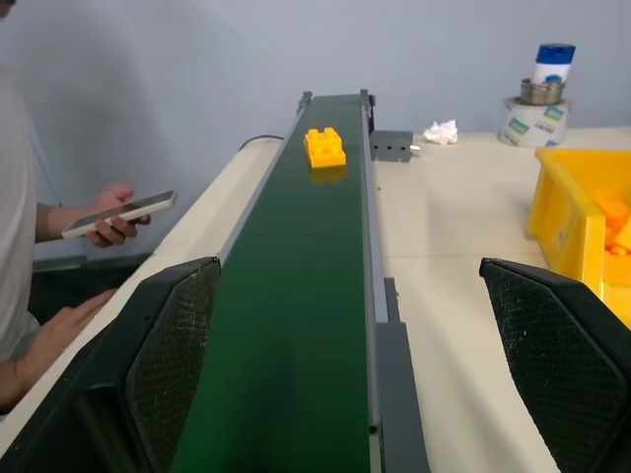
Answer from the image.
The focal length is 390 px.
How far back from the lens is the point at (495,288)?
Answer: Looks like 0.098 m.
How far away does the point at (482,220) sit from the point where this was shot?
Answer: About 0.396 m from the camera.
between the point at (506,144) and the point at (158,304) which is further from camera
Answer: The more distant is the point at (506,144).
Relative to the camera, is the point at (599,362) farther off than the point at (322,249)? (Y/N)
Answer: N
